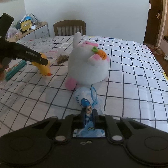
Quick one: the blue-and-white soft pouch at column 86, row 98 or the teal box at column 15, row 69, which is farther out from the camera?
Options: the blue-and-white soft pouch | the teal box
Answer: the teal box
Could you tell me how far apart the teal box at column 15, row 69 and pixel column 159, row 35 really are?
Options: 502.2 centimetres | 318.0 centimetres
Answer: 318.0 centimetres
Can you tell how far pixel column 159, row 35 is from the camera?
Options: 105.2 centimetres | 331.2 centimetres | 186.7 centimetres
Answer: 186.7 centimetres
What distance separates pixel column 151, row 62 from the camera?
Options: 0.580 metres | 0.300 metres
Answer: 0.300 metres
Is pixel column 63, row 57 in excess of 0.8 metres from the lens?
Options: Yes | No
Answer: No
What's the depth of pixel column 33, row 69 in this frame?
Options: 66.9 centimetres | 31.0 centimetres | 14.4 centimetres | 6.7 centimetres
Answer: 31.0 centimetres
